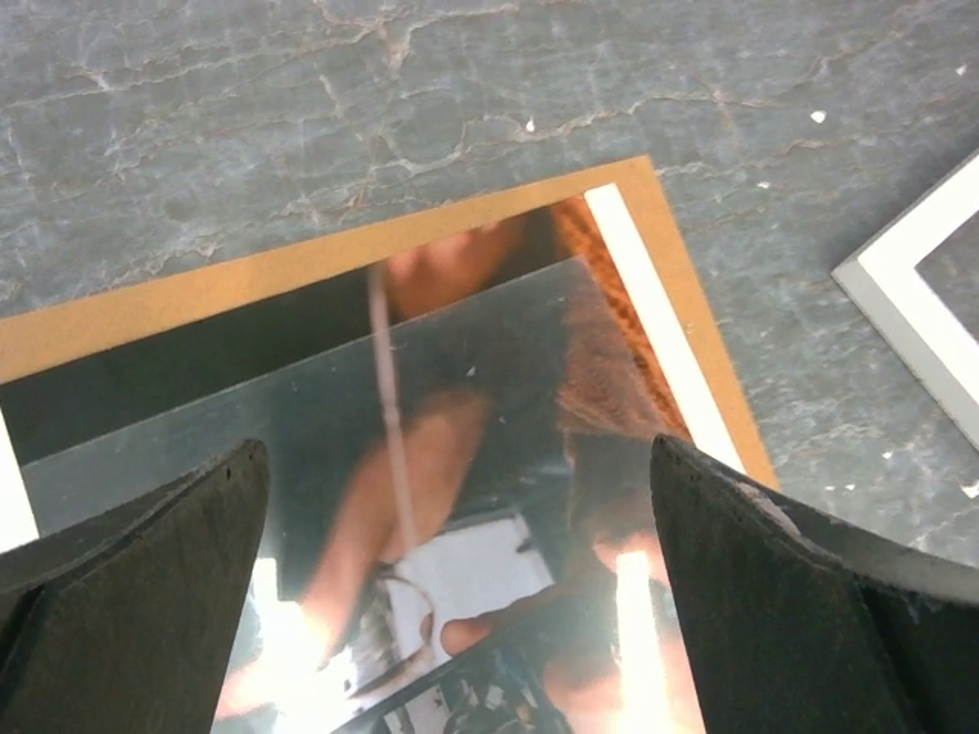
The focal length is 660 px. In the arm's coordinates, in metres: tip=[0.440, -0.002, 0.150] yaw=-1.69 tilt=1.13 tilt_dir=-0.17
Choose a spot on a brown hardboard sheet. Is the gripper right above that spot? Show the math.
Brown hardboard sheet: pixel (65, 332)
Where the gripper would land: (424, 490)
Error right in the image: about -0.149 m
Error up in the image: about 0.064 m
Image right, in the arm's axes = (cos(yaw), sin(yaw)) = (cos(-1.69), sin(-1.69)) = (-0.119, -0.993)
Image up, in the arm's axes = (-sin(yaw), cos(yaw)) = (0.993, -0.119)
Move = error right * image right + error up * image up = -0.149 * (-0.119, -0.993) + 0.064 * (0.993, -0.119) = (0.081, 0.140) m
Target = tip + move = (0.440, -0.002) + (0.081, 0.140) = (0.521, 0.138) m
Length of the move = sqrt(0.081^2 + 0.140^2) = 0.162 m
Lined up (within 0.02 m)? 0.162 >= 0.02, so no
